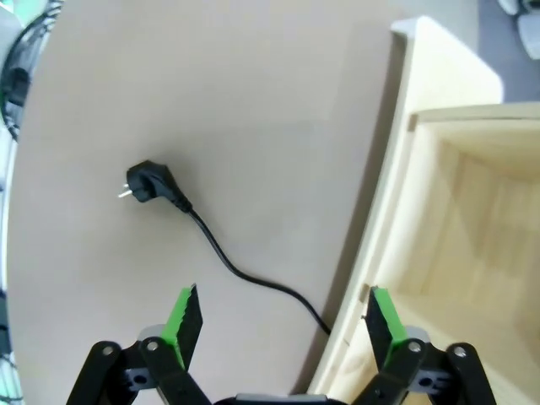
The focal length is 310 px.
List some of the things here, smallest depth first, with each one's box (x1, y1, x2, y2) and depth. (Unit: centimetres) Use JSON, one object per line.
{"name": "black power plug cable", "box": [118, 160, 331, 335], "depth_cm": 26.5}
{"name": "light wooden box", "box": [310, 19, 540, 405], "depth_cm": 32.5}

